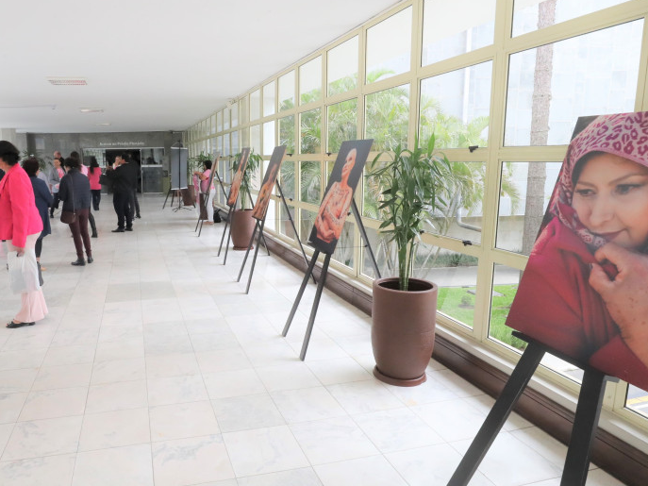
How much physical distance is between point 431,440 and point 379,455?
335 millimetres

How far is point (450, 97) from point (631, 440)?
8.83 feet

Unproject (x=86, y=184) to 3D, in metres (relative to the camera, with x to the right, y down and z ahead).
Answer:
(-3.38, -0.83, 7.41)

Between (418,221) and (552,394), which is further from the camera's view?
(418,221)

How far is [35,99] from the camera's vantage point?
11.3 meters

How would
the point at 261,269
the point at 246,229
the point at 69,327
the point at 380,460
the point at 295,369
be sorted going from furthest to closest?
the point at 246,229 → the point at 261,269 → the point at 69,327 → the point at 295,369 → the point at 380,460

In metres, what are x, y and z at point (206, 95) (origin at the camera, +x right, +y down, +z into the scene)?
(-2.50, -3.13, 11.04)

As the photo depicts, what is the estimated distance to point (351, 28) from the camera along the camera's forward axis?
5.56 metres

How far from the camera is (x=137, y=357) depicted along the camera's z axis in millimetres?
3974

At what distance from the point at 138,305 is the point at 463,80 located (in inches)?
152

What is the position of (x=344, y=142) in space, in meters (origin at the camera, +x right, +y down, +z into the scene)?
(0.17, -0.83, 4.26)

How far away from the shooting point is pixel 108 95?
35.4 ft

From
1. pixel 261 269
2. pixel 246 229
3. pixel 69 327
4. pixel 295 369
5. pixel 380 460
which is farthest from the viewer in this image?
pixel 246 229

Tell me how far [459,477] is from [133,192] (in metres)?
11.1

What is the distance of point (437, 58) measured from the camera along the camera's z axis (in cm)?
416

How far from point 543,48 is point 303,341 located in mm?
2718

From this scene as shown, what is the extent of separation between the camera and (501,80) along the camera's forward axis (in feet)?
11.1

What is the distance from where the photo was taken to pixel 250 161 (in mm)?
7902

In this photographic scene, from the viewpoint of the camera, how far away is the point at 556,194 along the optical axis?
206 cm

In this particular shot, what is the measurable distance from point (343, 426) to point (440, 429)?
55 centimetres

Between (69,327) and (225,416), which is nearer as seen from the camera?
(225,416)

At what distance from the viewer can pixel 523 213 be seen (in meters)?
3.28

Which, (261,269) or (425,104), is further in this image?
(261,269)
